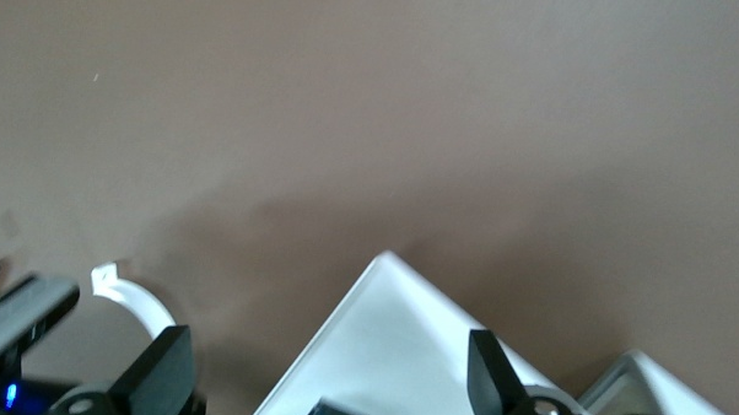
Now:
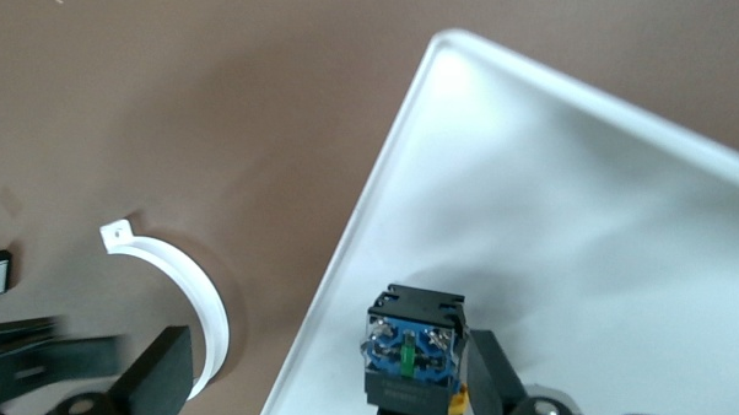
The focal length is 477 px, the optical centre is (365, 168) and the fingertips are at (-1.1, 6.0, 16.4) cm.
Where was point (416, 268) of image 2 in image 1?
[339, 390]
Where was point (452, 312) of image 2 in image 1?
out of view
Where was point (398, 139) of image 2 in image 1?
[345, 305]
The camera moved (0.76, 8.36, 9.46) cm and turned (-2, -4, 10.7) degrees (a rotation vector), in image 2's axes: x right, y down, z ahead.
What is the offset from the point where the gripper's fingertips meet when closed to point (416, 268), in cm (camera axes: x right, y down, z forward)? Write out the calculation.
Same point in image 1: (339, 390)
Lens distortion: small
Without the rotation = (339, 390) rotated by (2, 4, -10.7) degrees = (412, 368)
Parallax in y = 368 - 268 = 100 px
Pixels from centre = 368 - 168 = 200 px
Depth = (focal length × move down - pixels from centre × move ahead) / parallax = (477 × 8.36 - 200 × 9.46) / 100 = (3987.72 - 1892) / 100 = 2095.72 / 100 = 21.0 cm
Right of the camera = (x - centre x) × depth / focal length = (416 - 365) × 21.0 / 477 = 2.2 cm
Down from the camera = (y - centre y) × depth / focal length = (268 - 168) × 21.0 / 477 = 4.4 cm
Offset = (right, down, depth) - fingertips = (2.2, 4.4, 21.0) - (-1.1, 6.0, 16.4) = (3.3, -1.6, 4.6) cm
Between the fingers? no
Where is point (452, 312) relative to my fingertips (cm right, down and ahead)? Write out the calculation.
Same point in image 1: out of view, so can't triangulate
Depth by eye ≈ 19.0 cm
Right of the camera = (x - centre x) × depth / focal length = (452 - 365) × 19.0 / 477 = 3.5 cm
Down from the camera = (y - centre y) × depth / focal length = (312 - 168) × 19.0 / 477 = 5.7 cm
Offset = (right, down, depth) - fingertips = (3.5, 5.7, 19.0) - (-1.1, 6.0, 16.4) = (4.6, -0.3, 2.6) cm
Between the fingers? no
